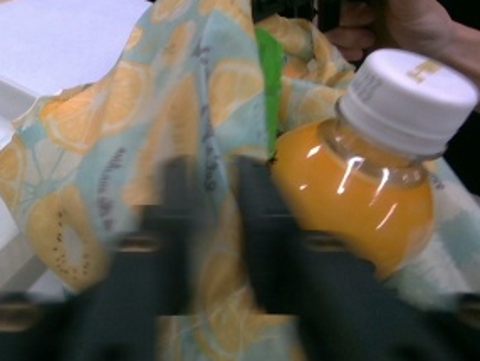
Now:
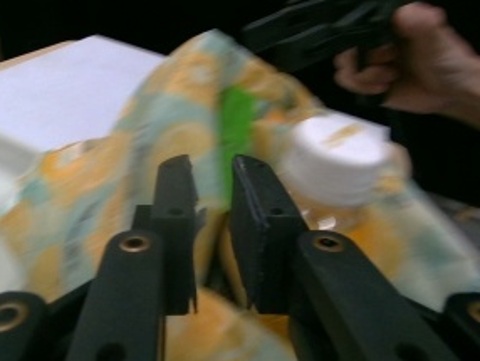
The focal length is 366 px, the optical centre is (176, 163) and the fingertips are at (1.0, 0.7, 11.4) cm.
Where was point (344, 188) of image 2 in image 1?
[424, 132]
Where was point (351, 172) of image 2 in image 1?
[439, 112]
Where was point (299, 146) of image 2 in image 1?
[366, 84]
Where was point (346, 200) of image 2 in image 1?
[422, 148]
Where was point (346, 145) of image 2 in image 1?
[429, 82]
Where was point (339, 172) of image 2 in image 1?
[425, 110]
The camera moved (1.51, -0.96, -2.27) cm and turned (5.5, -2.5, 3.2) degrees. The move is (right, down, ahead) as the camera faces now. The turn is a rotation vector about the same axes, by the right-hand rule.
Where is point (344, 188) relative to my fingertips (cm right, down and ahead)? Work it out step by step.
Same point in image 1: (424, 132)
Lens distortion: small
Corrected for the turn = (424, 132) rotated by (-5.5, 2.5, -3.2) degrees = (445, 152)
Shift in x = 445 - 344 = 101 px
Pixels from centre = 445 - 176 = 269 px
Depth = (focal length × move right - pixels from centre × move ahead) / shift = (366 × 1.51 - 269 × (-2.27)) / 101 = (552.66 - (-610.63)) / 101 = 1163.29 / 101 = 11.5 cm
Right of the camera = (x - centre x) × depth / focal length = (344 - 176) × 11.5 / 366 = 5.3 cm
Down from the camera = (y - centre y) × depth / focal length = (188 - 163) × 11.5 / 366 = 0.8 cm
Offset = (right, down, depth) - fingertips = (5.3, 0.8, 11.5) - (1.0, 0.7, 11.4) = (4.3, 0.1, 0.1) cm
Is that point where the fingertips would close? maybe
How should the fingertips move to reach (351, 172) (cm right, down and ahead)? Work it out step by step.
Same point in image 1: (439, 112)
Lens distortion: small
Corrected for the turn = (439, 112) rotated by (-5.5, 2.5, -3.2) degrees = (459, 131)
Shift in x = 459 - 351 = 108 px
Pixels from centre = 459 - 176 = 283 px
Depth = (focal length × move right - pixels from centre × move ahead) / shift = (366 × 1.51 - 283 × (-2.27)) / 108 = (552.66 - (-642.41)) / 108 = 1195.07 / 108 = 11.1 cm
Right of the camera = (x - centre x) × depth / focal length = (351 - 176) × 11.1 / 366 = 5.3 cm
Down from the camera = (y - centre y) × depth / focal length = (172 - 163) × 11.1 / 366 = 0.3 cm
Offset = (right, down, depth) - fingertips = (5.3, 0.3, 11.1) - (1.0, 0.7, 11.4) = (4.3, -0.4, -0.3) cm
Is that point where the fingertips would close? maybe
